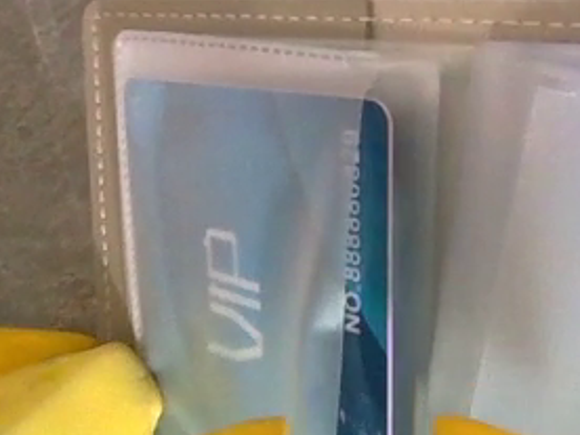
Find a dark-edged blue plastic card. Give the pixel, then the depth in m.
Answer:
[368,345], 0.113 m

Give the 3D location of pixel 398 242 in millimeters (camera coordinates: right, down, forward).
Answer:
(15, 3, 111)

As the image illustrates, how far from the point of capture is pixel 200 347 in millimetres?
141

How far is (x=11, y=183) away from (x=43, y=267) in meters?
0.020

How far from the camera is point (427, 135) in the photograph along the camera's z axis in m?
0.108

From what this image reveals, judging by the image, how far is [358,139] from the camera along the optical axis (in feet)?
0.366

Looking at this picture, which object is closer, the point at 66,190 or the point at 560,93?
the point at 560,93

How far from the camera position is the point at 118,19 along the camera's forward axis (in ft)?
0.496

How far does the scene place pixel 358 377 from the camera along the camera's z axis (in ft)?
0.377

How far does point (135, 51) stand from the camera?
0.472 feet

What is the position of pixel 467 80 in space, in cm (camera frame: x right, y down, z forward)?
(2.3, -1.8, 10.5)

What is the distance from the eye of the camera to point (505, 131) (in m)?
0.101

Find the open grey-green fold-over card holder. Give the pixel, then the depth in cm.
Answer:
(228,13), 13.4 cm

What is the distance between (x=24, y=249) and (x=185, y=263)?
53 mm

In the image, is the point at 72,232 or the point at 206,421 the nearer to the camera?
the point at 206,421

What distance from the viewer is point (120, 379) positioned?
0.143m

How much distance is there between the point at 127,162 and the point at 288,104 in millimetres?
41

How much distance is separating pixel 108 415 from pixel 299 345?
3.6cm
